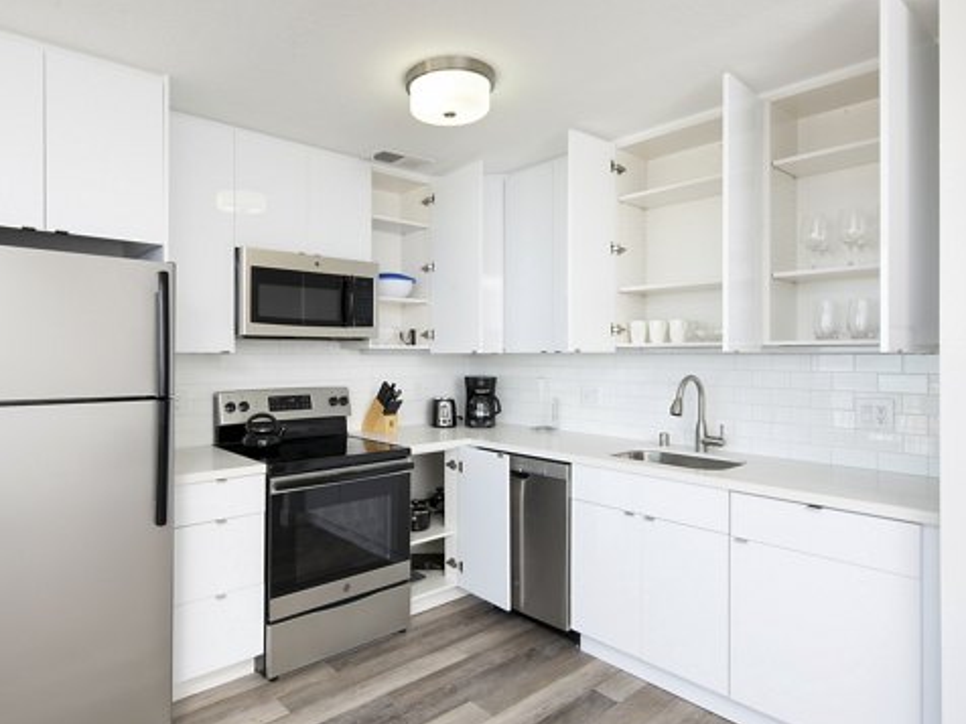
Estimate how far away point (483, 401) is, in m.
3.783
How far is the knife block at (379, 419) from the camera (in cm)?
347.3
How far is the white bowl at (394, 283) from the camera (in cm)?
354.3
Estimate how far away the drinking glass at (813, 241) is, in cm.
241.2
